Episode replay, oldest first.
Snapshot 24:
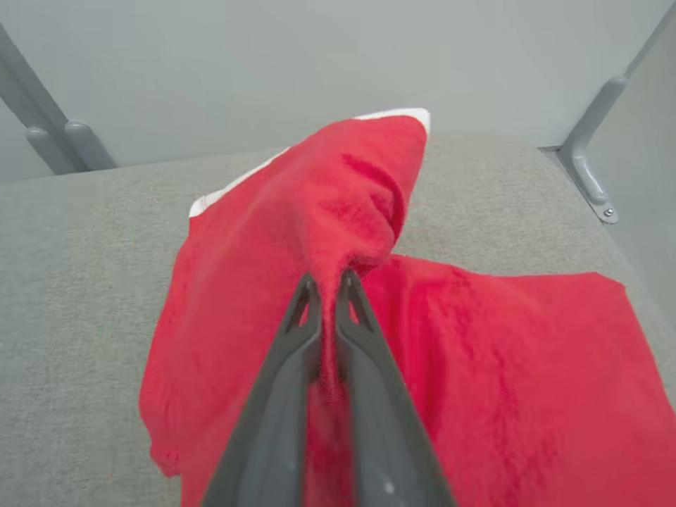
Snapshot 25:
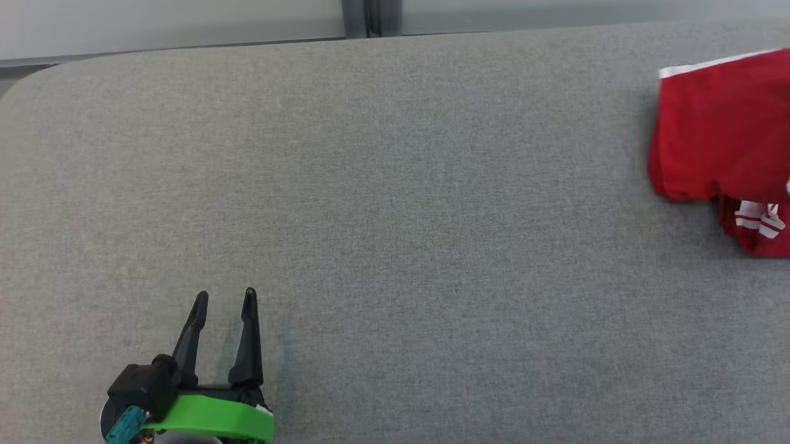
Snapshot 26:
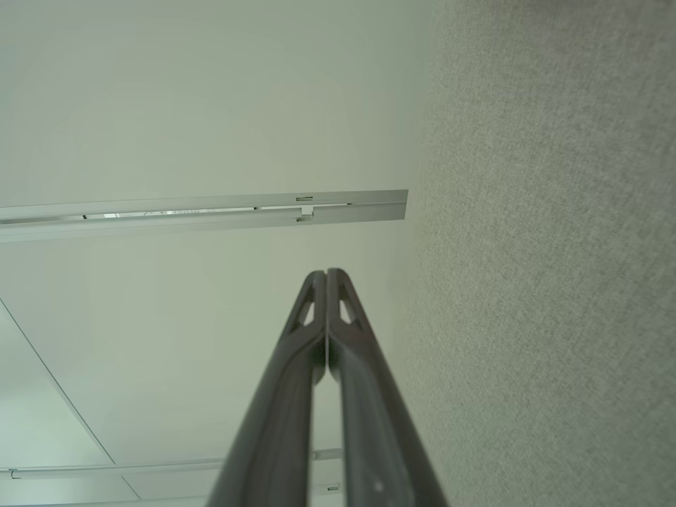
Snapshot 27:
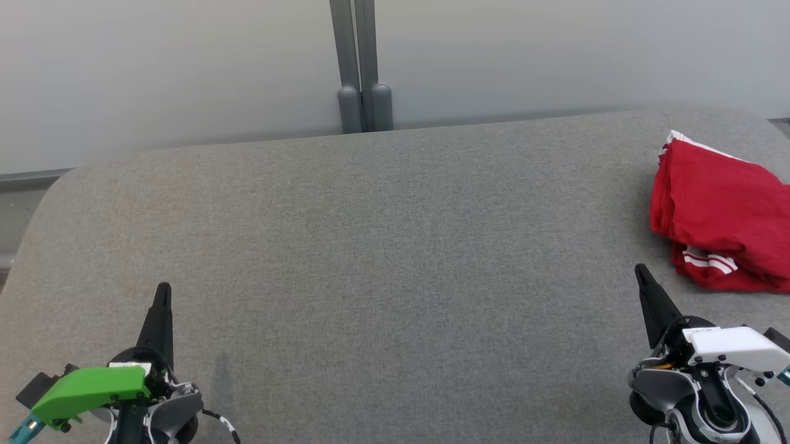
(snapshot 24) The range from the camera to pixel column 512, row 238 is 279 mm.
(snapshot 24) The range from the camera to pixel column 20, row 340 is 205 mm.
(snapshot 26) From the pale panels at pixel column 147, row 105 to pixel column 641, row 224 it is 707 mm.
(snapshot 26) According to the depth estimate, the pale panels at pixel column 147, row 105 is 606 mm from the camera.
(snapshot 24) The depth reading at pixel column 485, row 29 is 495 mm.
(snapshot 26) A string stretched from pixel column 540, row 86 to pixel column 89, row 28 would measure 684 mm.
